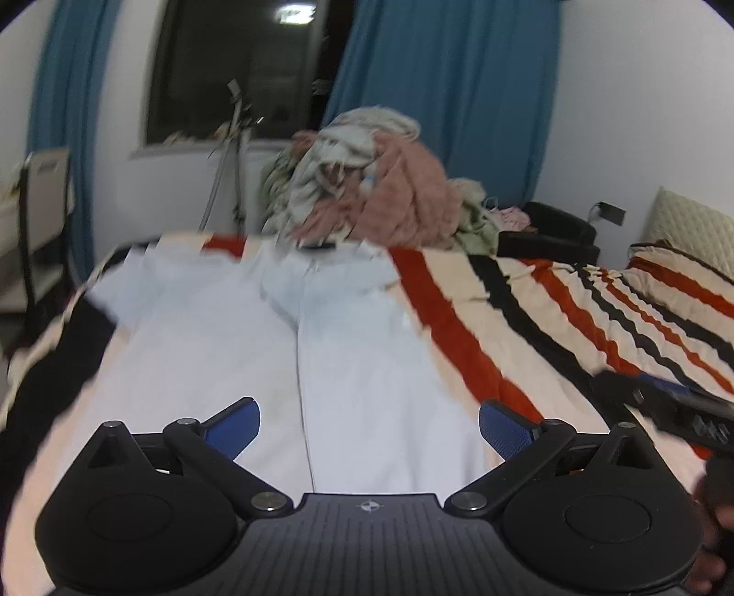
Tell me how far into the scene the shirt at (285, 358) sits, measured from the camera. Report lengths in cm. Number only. 40.8
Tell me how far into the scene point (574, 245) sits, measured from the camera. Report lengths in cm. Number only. 144.6
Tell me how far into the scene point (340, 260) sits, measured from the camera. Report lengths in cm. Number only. 65.2
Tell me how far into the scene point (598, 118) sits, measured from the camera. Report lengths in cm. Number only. 142.7
